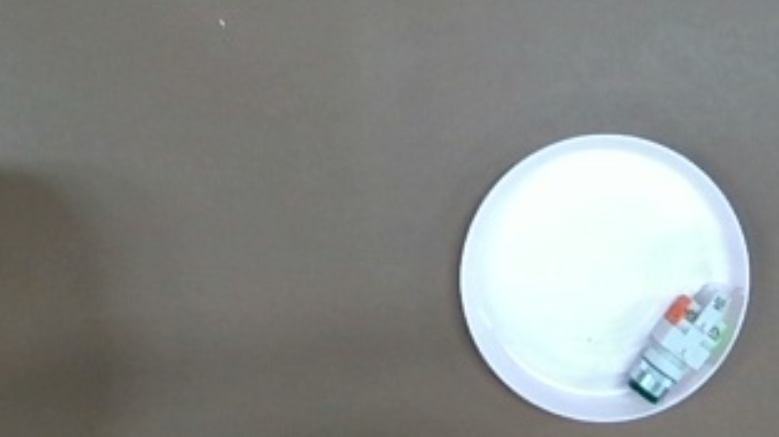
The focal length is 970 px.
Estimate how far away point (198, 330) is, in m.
0.641
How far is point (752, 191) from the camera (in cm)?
62.9
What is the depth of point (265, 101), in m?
0.630
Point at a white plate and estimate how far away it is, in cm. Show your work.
Location: (597, 230)
Edges: (460, 278), (747, 278)
Size in the image = 747 − 460 = 287 px
Physical size ≈ 18.3 cm
Depth = focal length × physical size / size in the image = 970 × 18.3 / 287 = 61.9 cm
